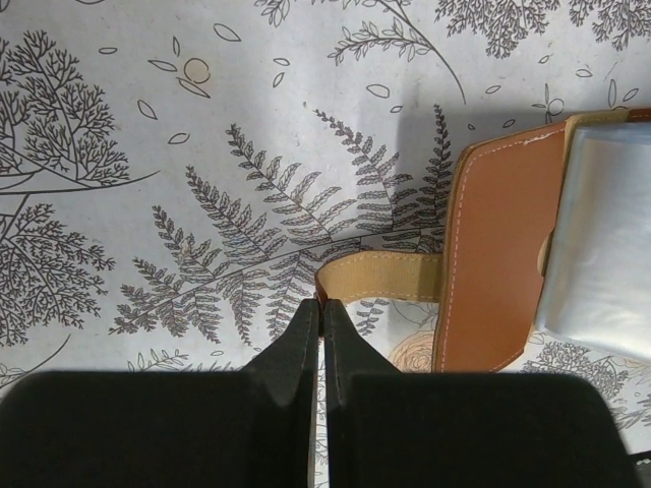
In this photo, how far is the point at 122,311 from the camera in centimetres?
16.1

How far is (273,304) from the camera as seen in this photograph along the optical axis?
0.575 ft

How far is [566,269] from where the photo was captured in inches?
6.89

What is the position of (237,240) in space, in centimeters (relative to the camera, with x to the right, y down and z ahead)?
(-3.2, -0.1, 15.9)

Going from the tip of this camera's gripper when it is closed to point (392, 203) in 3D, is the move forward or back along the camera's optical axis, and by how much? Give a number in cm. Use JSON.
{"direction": "forward", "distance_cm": 1.9}

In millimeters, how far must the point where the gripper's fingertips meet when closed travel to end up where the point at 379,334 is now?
57

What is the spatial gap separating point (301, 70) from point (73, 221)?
89 mm

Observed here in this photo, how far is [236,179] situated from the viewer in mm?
149

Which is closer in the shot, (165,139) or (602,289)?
(165,139)

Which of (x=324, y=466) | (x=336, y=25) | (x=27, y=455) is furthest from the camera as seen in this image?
(x=324, y=466)

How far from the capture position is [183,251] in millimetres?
156

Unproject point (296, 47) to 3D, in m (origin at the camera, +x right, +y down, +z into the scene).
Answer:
(-0.009, -0.061, 0.136)

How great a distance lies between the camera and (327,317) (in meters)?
0.122

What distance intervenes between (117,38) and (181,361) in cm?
11.9

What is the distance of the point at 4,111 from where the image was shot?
0.410 feet

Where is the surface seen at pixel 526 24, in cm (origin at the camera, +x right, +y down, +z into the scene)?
(6.9, -7.6, 14.9)

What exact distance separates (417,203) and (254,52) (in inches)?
3.17

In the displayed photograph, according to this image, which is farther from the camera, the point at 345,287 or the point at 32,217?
the point at 345,287

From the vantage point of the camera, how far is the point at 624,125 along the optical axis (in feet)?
0.525

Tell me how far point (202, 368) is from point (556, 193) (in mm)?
157

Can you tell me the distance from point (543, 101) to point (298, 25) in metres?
0.096

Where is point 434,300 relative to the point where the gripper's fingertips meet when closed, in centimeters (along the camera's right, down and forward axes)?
(4.4, 0.2, 2.4)

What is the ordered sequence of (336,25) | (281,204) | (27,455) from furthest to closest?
(281,204)
(336,25)
(27,455)

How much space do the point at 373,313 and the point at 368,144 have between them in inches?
2.92

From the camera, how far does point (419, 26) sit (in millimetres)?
141

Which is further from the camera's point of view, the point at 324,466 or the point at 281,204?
the point at 324,466

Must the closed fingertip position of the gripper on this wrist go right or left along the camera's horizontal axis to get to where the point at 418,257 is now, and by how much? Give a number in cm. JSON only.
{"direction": "right", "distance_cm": 3.6}
